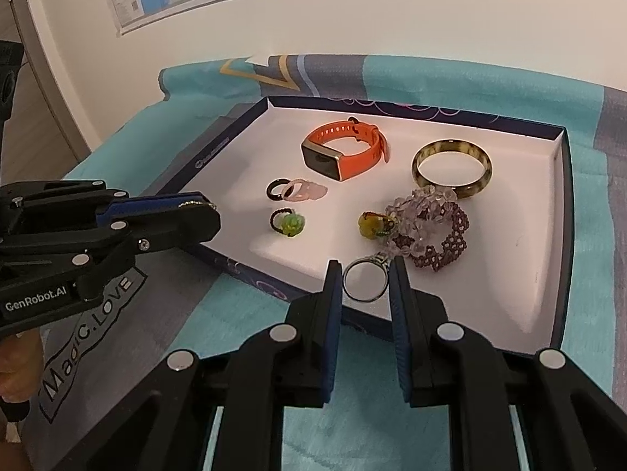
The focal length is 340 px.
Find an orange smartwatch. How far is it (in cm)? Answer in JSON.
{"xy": [326, 161], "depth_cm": 25.8}
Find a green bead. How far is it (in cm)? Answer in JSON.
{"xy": [293, 222], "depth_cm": 22.7}
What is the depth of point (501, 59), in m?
0.295
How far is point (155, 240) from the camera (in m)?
0.122
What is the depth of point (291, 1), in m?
0.355
